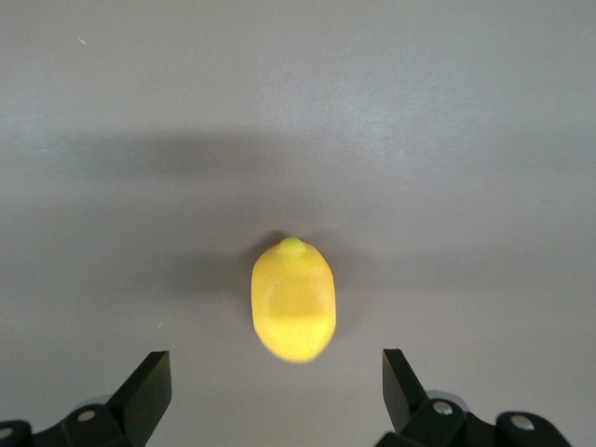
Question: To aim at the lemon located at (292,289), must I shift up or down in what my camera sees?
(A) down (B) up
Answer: B

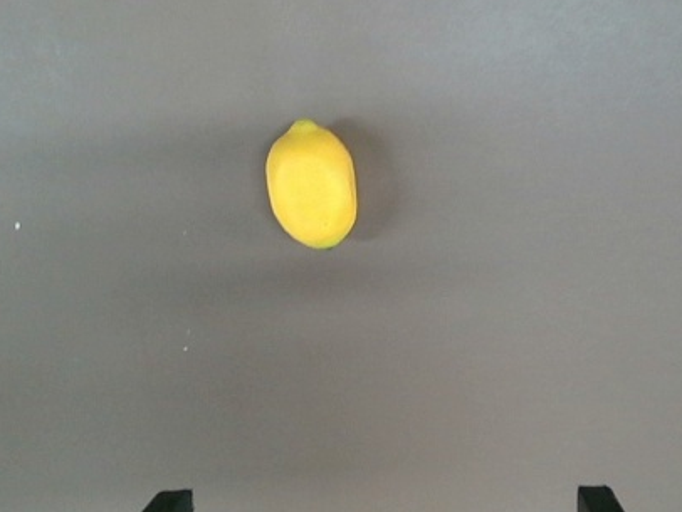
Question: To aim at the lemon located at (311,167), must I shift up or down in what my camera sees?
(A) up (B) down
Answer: A

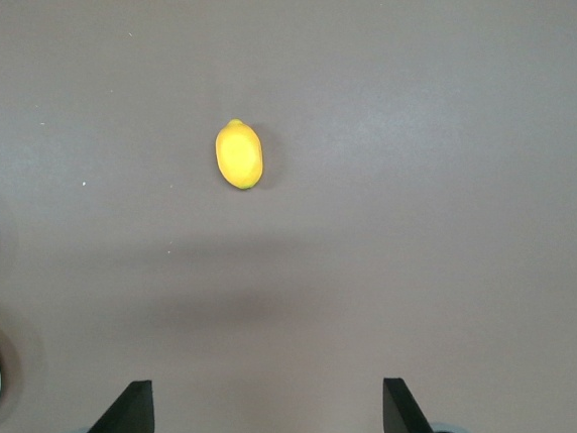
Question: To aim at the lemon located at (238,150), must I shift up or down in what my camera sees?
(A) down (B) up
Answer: B

